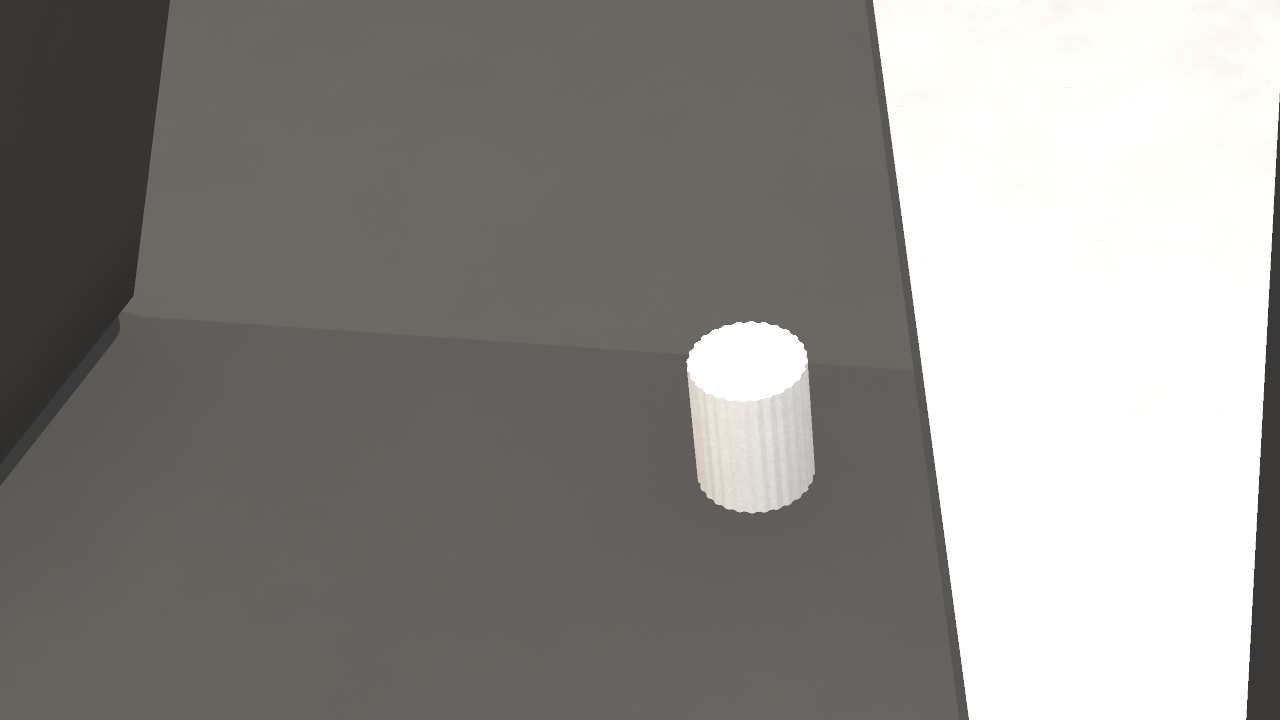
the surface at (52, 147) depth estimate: 64.0 cm
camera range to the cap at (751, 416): 65.9 cm
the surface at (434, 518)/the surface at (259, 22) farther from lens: the surface at (259, 22)
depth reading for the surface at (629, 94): 78.7 cm
